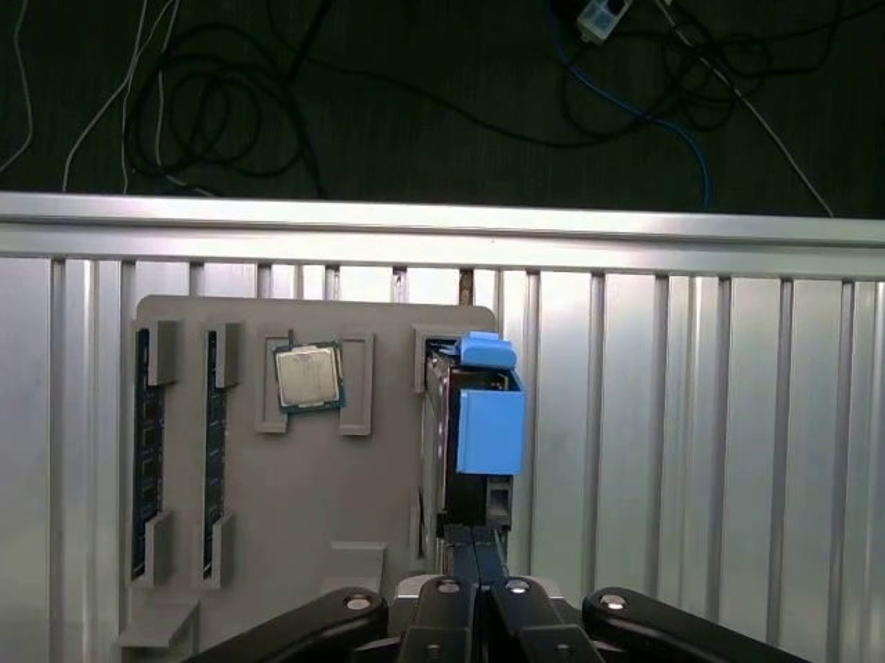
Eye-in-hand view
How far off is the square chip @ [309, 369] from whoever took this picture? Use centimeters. The square chip @ [309, 369] sits about 30.5 cm away.
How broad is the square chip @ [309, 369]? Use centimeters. Close to 3.6 cm.
